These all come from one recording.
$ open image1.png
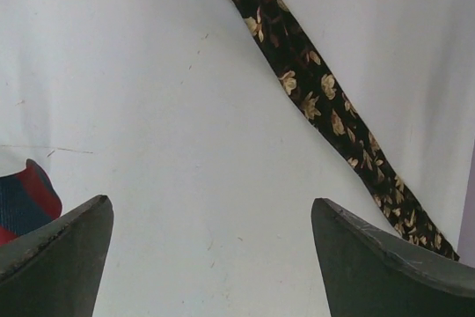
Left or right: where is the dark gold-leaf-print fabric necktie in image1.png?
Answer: Right.
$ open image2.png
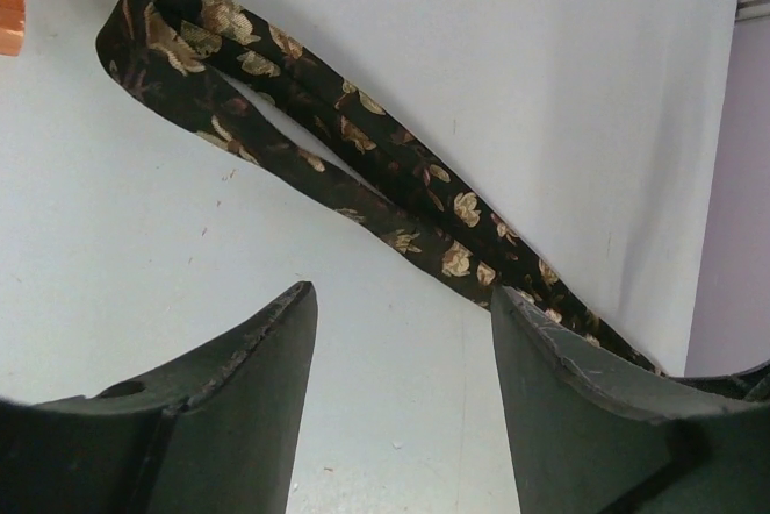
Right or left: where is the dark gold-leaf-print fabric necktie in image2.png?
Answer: Left.
